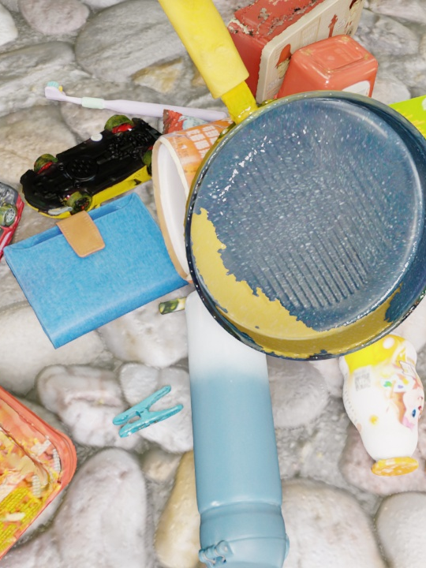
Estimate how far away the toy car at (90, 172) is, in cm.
68.8
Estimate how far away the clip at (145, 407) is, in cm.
57.9
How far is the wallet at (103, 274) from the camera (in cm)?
63.7
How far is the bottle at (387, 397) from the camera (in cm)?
56.7
